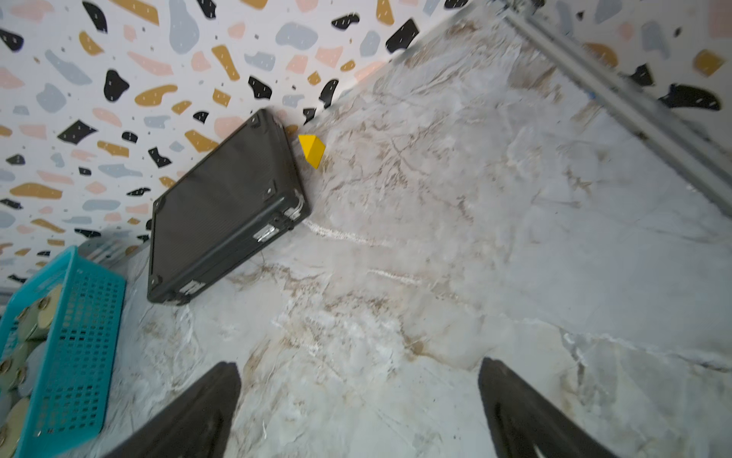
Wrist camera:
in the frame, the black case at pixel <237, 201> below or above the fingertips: above
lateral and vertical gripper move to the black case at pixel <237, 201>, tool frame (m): 0.19 to the left; 0.05 down
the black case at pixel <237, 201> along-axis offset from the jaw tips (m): 0.30
